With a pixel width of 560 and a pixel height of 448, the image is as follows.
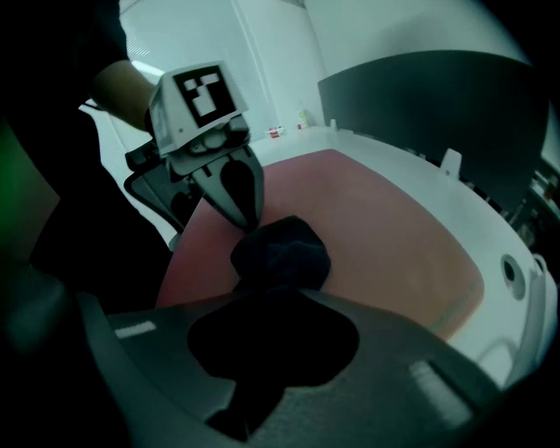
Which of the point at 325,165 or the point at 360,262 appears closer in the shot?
the point at 360,262

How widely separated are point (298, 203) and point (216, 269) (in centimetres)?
15.0

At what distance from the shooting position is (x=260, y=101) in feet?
2.183

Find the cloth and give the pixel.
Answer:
[281,253]

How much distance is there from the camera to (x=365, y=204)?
0.165 m

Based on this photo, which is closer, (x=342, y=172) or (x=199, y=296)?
(x=199, y=296)

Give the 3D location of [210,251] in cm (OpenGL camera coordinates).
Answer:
(-10.2, -4.3, -17.9)

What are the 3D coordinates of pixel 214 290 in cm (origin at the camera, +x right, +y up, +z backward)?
(-7.5, -7.8, -13.3)

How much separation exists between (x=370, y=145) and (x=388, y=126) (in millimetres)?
82

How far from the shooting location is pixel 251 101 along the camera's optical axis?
658 mm

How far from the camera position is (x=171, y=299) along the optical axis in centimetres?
13.2

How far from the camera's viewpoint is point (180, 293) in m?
0.138

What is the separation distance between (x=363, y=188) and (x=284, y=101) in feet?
2.802

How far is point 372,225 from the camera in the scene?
5.50 inches

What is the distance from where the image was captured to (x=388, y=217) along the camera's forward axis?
5.48 inches

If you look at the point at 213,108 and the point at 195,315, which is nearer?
the point at 195,315

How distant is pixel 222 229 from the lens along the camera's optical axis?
0.680 ft

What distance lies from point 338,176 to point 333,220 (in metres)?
0.119
